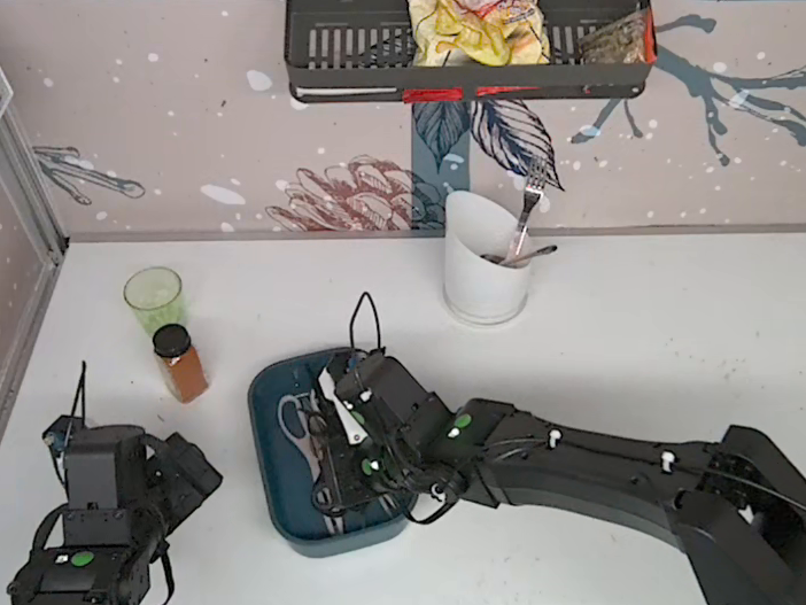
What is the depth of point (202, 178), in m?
1.219
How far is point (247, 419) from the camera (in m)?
0.969
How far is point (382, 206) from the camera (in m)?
1.247
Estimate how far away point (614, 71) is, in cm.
90.5
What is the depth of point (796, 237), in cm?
122.1
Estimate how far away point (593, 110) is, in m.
1.151
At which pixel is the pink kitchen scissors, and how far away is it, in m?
(297, 413), 1.017 m
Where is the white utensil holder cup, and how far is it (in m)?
(479, 279), 1.010 m
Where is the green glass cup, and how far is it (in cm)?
(157, 295), 111.6 cm
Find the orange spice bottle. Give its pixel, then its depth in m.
(181, 363), 1.003 m
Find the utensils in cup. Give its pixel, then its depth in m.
(516, 255), 1.089 m
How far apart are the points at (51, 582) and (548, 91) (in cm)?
66.5
